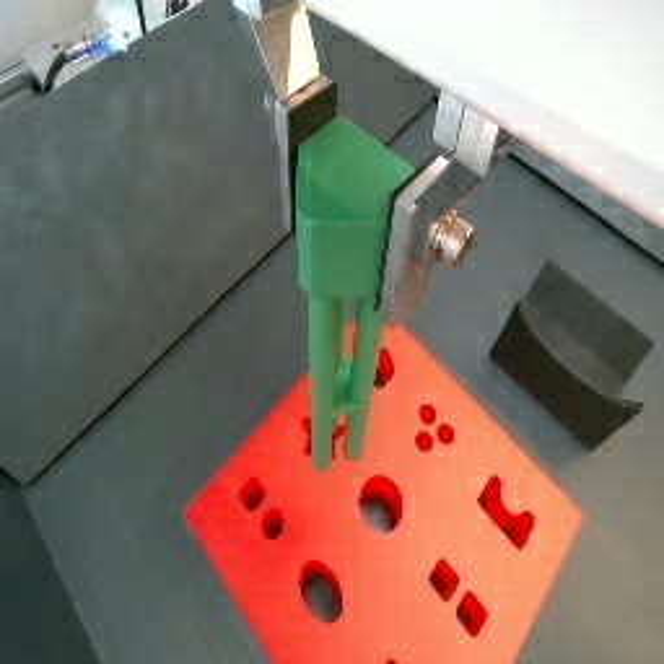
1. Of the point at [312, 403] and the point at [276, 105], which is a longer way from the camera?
The point at [312, 403]
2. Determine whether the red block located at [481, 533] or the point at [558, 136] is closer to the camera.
The point at [558, 136]
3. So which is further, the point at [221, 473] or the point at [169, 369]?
The point at [169, 369]
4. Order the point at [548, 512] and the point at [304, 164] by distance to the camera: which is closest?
The point at [304, 164]
